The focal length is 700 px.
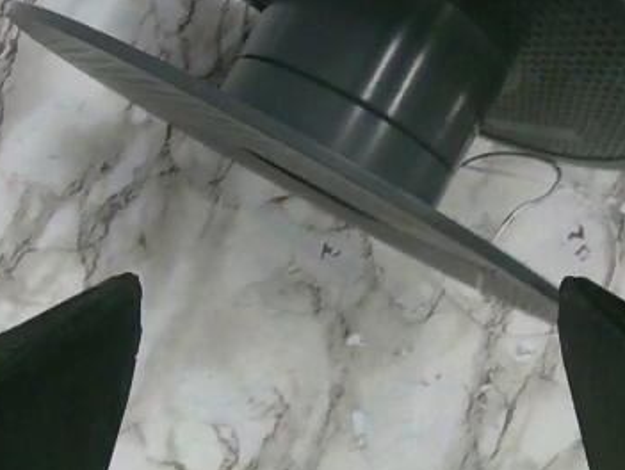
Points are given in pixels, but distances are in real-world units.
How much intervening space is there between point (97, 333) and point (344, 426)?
9.43 inches

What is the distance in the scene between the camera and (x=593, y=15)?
14.3cm

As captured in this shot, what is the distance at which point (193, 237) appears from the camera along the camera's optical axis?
0.325 metres

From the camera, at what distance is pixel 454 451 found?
1.196ft

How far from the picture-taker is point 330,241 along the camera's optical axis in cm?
33.8

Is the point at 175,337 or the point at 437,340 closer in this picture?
the point at 175,337

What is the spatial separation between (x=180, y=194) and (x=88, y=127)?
1.92 inches

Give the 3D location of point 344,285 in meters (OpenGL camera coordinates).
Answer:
(0.016, -0.024, -0.342)

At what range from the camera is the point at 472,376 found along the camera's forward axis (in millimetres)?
362

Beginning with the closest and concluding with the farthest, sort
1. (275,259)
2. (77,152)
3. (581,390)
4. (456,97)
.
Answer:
1. (581,390)
2. (456,97)
3. (77,152)
4. (275,259)

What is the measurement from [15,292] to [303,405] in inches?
5.50

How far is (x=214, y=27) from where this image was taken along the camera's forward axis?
1.039ft

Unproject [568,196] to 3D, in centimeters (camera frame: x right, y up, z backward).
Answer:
(13.7, 2.0, -36.2)

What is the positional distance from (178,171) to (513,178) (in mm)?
168

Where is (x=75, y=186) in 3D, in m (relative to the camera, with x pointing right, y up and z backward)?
(-0.102, 0.022, -0.313)

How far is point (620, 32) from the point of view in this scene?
14.4 centimetres

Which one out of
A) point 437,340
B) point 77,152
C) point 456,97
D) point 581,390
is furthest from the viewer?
point 437,340

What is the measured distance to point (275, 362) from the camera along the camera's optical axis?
0.339m

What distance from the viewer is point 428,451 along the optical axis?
361 mm

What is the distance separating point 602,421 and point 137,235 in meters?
0.242

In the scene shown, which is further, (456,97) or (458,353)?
(458,353)

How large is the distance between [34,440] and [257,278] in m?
0.226
